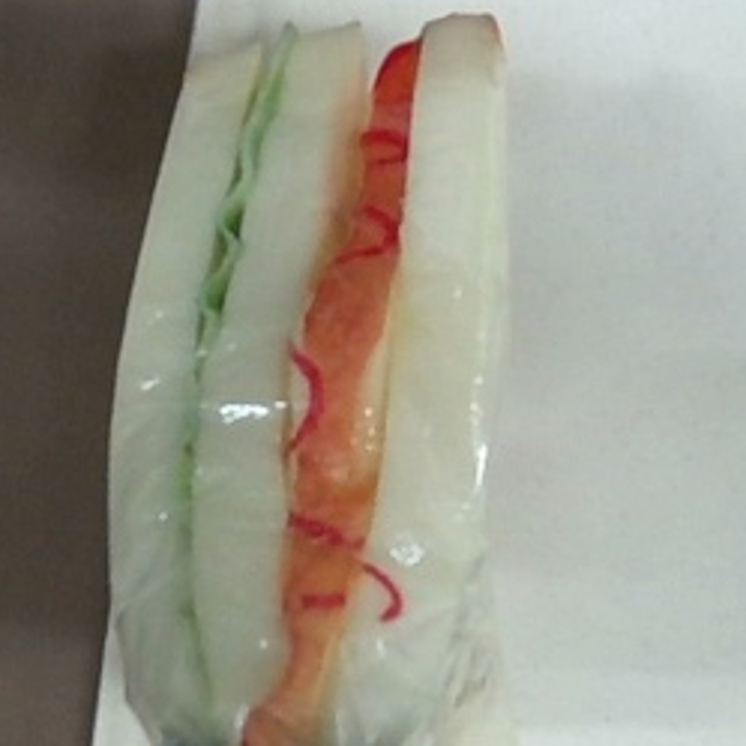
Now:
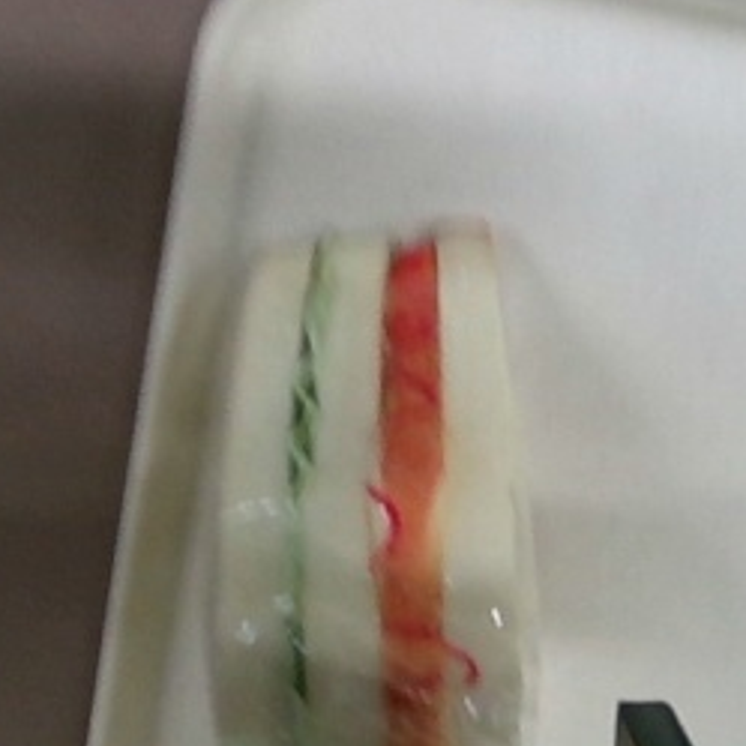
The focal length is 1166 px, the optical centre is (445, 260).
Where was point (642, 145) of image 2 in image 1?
[648, 18]
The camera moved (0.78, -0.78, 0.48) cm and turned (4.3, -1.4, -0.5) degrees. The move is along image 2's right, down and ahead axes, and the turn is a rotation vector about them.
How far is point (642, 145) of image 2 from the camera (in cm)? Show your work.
Match in image 1: (648, 18)
Lens distortion: small
Corrected for the turn = (648, 18) rotated by (-4.3, 1.4, 0.5) degrees = (676, 109)
Shift in y = 109 - 145 = -36 px
Pixels from centre = 109 - 260 = -151 px
Depth = (focal length × move down - pixels from centre × move ahead) / shift = (1166 × (-0.78) - (-151) × 0.48) / (-36) = (-909.48 - (-72.48)) / (-36) = -837 / (-36) = 23.2 cm
